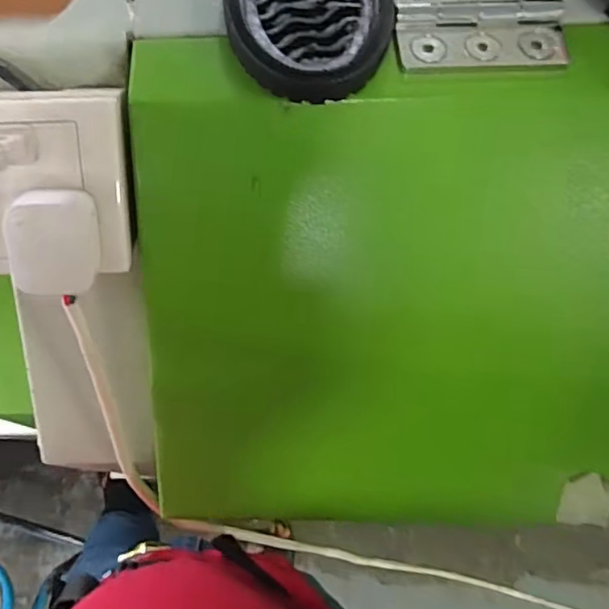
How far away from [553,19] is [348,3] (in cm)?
9.8

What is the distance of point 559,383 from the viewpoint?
346 millimetres

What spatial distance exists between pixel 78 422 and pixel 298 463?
14.4 centimetres

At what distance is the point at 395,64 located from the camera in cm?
26.6

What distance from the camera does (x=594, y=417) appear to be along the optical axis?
0.36m

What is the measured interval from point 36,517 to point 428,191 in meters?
1.44

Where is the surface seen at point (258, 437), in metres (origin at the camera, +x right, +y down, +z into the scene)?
(-0.033, 0.079, 0.379)

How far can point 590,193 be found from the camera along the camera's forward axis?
304 mm

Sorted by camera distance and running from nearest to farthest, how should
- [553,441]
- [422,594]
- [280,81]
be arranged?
1. [280,81]
2. [553,441]
3. [422,594]

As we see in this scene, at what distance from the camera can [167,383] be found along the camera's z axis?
37.1 centimetres

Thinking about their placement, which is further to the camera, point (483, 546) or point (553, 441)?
point (483, 546)

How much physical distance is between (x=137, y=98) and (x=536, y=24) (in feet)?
0.63

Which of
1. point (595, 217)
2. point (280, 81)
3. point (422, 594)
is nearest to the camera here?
point (280, 81)

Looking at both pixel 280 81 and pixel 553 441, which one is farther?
pixel 553 441

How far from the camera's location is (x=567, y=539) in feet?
4.98

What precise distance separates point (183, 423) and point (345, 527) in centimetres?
121.1

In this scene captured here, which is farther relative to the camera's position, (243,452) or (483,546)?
(483,546)

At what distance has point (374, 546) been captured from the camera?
150.0 cm

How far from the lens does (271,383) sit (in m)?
0.38

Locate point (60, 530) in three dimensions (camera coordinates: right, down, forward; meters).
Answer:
(-0.604, 0.534, 1.428)

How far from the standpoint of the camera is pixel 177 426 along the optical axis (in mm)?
373

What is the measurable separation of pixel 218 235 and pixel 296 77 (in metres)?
0.15

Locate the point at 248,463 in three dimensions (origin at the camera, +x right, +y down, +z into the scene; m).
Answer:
(-0.039, 0.095, 0.378)
